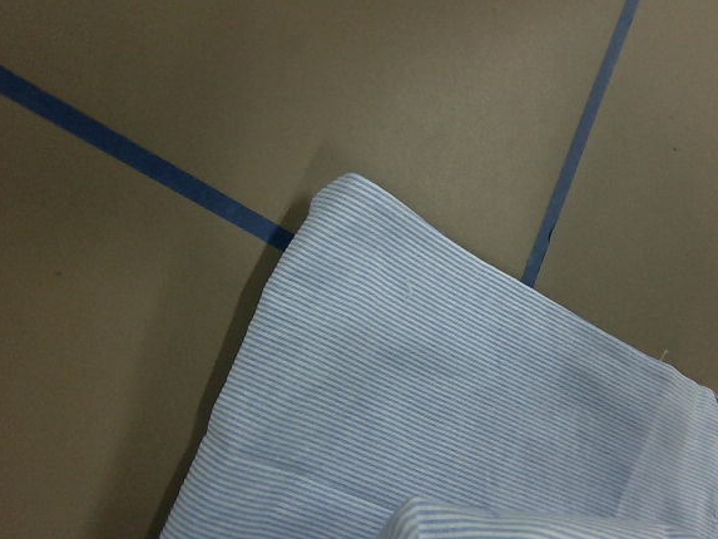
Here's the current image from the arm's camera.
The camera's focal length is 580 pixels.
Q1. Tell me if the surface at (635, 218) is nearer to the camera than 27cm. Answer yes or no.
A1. No.

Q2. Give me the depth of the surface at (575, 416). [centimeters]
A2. 33.7cm.

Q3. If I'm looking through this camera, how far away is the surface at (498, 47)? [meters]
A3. 0.330m.

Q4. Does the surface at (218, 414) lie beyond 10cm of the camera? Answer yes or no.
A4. Yes.

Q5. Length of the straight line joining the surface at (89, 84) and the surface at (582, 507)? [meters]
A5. 0.334m.

